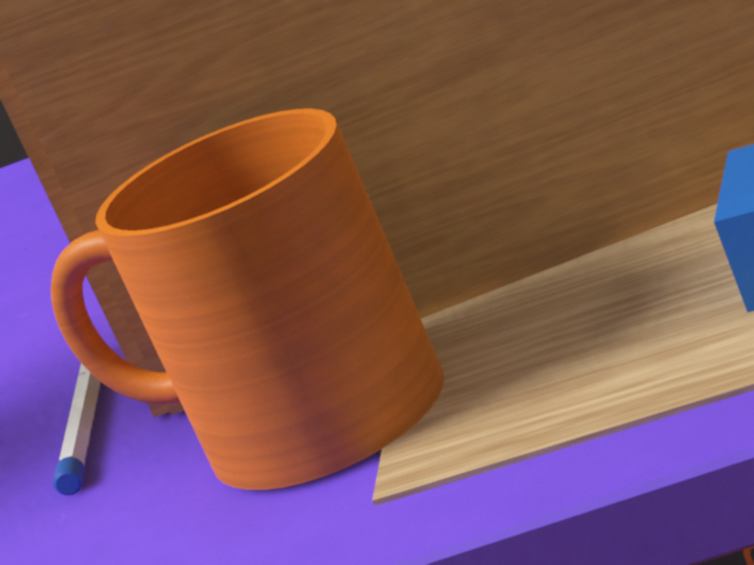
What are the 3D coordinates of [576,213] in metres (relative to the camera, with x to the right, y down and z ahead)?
(0.063, -0.022, 0.783)

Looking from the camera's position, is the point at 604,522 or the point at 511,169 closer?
the point at 604,522

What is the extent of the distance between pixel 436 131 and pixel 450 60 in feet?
0.08

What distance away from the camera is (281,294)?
69.6cm

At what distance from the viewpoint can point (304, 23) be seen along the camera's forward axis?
756mm

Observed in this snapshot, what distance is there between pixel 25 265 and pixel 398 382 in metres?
0.33

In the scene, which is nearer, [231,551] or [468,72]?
[231,551]

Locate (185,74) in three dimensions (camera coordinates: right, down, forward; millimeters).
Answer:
(-59, -64, 761)

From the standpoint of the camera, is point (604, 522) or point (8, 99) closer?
point (604, 522)

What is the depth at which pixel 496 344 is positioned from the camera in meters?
0.75

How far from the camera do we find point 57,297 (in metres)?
0.76

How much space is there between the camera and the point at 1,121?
136.3 cm

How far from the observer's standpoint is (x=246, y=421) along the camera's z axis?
713 mm

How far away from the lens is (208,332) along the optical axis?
2.303 ft

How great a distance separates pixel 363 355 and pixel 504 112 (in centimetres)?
10.5

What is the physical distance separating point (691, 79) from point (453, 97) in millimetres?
74

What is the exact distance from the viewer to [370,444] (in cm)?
71.6

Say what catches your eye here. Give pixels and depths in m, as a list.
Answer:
- mug (259, 301): 0.696 m
